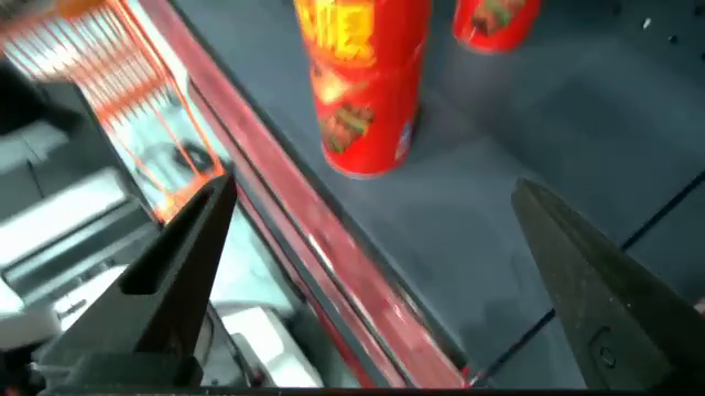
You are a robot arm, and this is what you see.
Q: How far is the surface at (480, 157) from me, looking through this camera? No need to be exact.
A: Maybe 28 cm.
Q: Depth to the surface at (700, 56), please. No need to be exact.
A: I'd estimate 29 cm.
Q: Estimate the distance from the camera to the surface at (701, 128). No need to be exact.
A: It's roughly 28 cm from the lens.
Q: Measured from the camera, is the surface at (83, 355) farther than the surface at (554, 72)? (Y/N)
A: N
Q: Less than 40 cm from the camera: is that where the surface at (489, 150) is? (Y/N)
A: Y
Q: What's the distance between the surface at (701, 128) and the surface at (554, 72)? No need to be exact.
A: I'd say 12 cm.
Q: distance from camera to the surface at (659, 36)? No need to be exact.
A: Looks like 31 cm.
